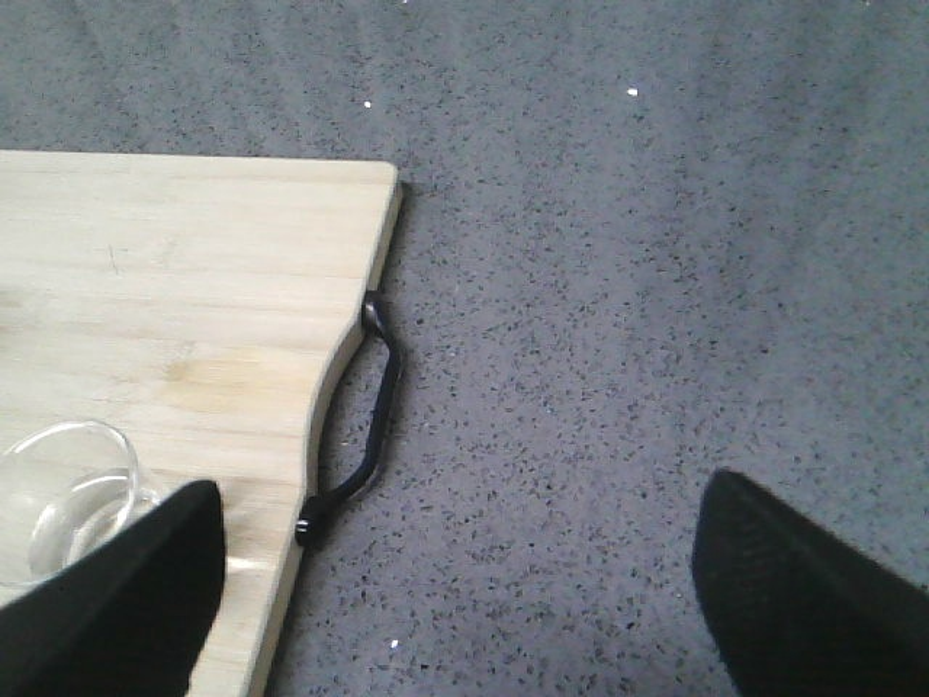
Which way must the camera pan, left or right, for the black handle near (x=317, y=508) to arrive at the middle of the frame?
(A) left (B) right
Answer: (A)
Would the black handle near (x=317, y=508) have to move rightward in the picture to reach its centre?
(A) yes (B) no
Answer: (A)
